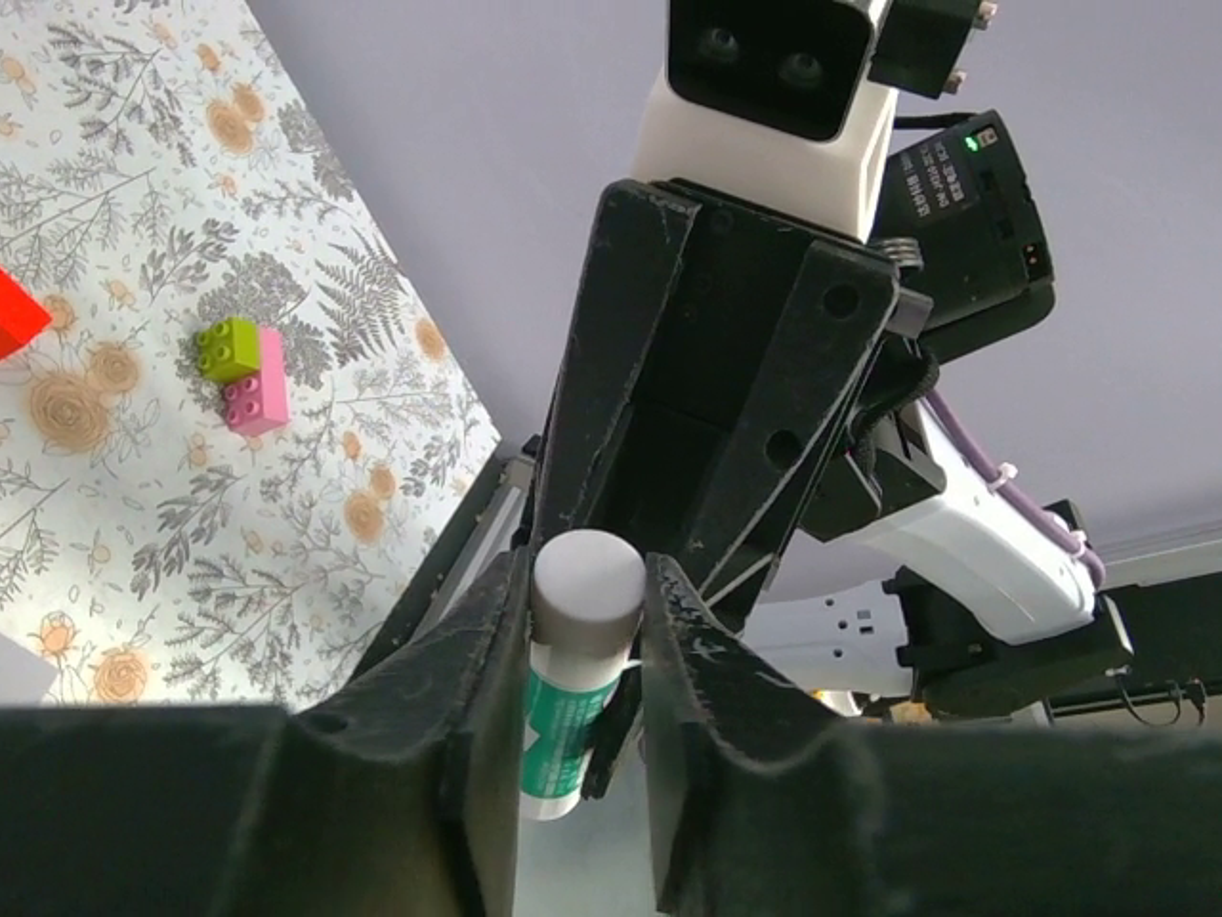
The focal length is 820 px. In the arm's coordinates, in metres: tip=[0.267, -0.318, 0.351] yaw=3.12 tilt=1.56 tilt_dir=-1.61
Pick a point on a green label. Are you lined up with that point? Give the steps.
Green label: pixel (562, 717)
Going straight down, the gripper lands: left of the image
Error right in the image ≈ 0.016 m
Error up in the image ≈ -0.019 m
Image right, in the arm's axes = (cos(yaw), sin(yaw)) = (cos(3.12), sin(3.12)) = (-1.000, 0.022)
Image up, in the arm's axes = (-sin(yaw), cos(yaw)) = (-0.022, -1.000)
Move = error right × image right + error up × image up = 0.016 × (-1.000, 0.022) + (-0.019) × (-0.022, -1.000) = (-0.016, 0.019) m
New position = tip + move = (0.267, -0.318) + (-0.016, 0.019) = (0.251, -0.299) m
Length of the move = √((-0.016)² + 0.019²) = 0.025 m
Lined up (within 0.02 m)? 0.025 ≥ 0.02, so no
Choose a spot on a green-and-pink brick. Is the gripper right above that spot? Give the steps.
Green-and-pink brick: pixel (241, 367)
Going straight down, the gripper lands: left of the image
Error right in the image ≈ 0.088 m
Error up in the image ≈ 0.289 m
Image right, in the arm's axes = (cos(yaw), sin(yaw)) = (cos(3.12), sin(3.12)) = (-1.000, 0.022)
Image up, in the arm's axes = (-sin(yaw), cos(yaw)) = (-0.022, -1.000)
Move = error right × image right + error up × image up = 0.088 × (-1.000, 0.022) + 0.289 × (-0.022, -1.000) = (-0.094, -0.287) m
New position = tip + move = (0.267, -0.318) + (-0.094, -0.287) = (0.173, -0.605) m
Length of the move = √((-0.094)² + (-0.287)²) = 0.302 m
Lined up (within 0.02 m)? 0.302 ≥ 0.02, so no
